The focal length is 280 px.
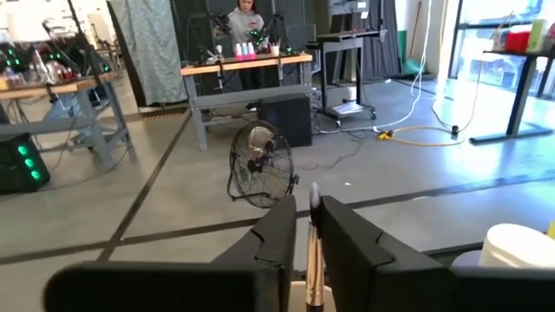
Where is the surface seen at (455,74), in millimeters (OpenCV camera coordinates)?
(2899, -1385, 4592)

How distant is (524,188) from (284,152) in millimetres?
1608

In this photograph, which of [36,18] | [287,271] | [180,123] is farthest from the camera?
[180,123]

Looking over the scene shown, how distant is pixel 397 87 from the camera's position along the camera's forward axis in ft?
14.79

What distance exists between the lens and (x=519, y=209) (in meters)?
1.66

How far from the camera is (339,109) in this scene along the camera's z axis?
3236 millimetres

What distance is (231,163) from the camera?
1932mm

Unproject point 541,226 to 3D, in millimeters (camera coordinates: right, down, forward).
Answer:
(1421, 369, 1511)

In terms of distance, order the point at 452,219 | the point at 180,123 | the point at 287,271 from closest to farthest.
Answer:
the point at 287,271 → the point at 452,219 → the point at 180,123

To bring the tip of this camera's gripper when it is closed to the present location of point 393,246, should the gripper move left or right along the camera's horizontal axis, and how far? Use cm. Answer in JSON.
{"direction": "right", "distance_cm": 1.7}

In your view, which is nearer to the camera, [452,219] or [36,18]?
[452,219]

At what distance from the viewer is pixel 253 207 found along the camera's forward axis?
6.273ft

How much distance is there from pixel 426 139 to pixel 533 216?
1164 millimetres

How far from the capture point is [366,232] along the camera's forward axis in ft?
0.24

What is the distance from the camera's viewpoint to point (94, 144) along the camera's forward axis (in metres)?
2.69

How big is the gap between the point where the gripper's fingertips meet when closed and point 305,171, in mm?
2203

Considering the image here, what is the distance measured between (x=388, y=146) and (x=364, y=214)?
1.08 meters

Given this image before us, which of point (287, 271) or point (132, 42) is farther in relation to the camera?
point (132, 42)

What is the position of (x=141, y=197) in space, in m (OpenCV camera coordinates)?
(-1.081, 0.300, 2.183)

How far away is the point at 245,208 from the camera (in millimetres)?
1909

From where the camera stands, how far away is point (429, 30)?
15.123ft

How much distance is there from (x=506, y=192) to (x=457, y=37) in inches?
142.25

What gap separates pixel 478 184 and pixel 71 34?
370.8cm

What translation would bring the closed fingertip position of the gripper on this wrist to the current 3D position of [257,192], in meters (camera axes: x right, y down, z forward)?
(-0.155, 0.204, 1.736)

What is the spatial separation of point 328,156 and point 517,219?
1362mm

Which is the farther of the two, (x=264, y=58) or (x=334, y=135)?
(x=334, y=135)

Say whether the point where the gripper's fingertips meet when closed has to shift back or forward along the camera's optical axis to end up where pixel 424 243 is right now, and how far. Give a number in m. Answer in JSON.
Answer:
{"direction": "forward", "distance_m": 1.368}
